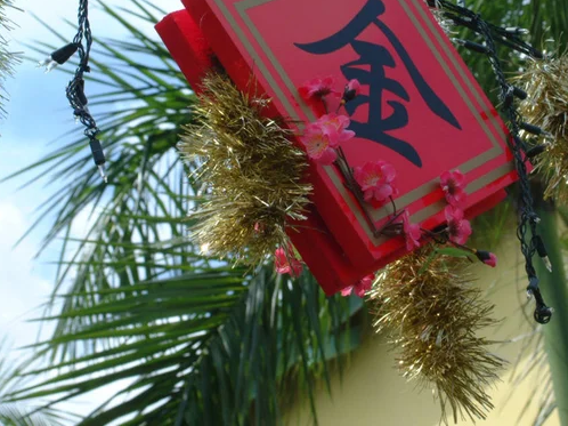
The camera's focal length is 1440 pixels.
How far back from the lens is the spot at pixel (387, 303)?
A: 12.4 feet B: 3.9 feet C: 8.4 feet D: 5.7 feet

D: 5.7 feet

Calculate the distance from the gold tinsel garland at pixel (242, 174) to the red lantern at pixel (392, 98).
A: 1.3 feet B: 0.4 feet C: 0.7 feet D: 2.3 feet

C: 0.7 feet

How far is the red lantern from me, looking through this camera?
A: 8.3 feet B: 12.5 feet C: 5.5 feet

C: 5.5 feet

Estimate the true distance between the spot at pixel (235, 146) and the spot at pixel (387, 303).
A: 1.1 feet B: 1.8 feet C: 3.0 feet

A: 1.1 feet

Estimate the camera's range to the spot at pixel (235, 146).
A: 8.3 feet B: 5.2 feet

B: 5.2 feet

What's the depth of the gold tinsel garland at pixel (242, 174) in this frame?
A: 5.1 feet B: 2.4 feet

A: 5.1 feet

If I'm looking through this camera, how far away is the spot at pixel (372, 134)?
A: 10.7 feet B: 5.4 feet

B: 5.4 feet

